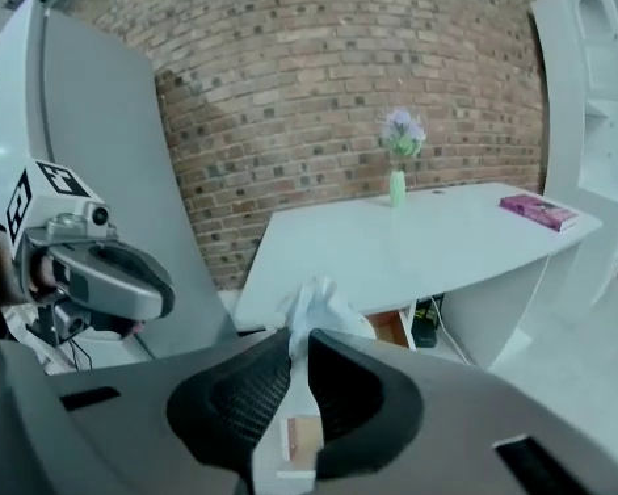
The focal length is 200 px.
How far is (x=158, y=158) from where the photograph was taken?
23.39 inches

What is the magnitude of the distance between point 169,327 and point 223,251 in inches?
18.40

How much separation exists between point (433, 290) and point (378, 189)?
666mm

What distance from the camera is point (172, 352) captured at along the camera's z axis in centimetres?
57.6

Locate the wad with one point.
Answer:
(316, 310)

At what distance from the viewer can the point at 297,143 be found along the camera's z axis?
0.766m

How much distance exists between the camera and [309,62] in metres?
0.606

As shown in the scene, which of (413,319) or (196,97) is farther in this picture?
(413,319)

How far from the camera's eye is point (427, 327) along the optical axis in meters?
1.032

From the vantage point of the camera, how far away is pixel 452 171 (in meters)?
0.859

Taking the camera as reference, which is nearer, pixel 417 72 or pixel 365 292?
pixel 365 292

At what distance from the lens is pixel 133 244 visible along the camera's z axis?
468 millimetres

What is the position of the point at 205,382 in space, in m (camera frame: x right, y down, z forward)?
(-0.036, 0.049, 0.059)

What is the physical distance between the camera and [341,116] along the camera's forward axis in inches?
28.43

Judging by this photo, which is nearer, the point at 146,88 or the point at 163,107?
the point at 146,88

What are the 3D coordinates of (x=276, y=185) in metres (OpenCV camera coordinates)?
(-0.146, -0.275, 0.842)

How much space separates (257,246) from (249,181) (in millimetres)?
322

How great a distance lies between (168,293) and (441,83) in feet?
3.973
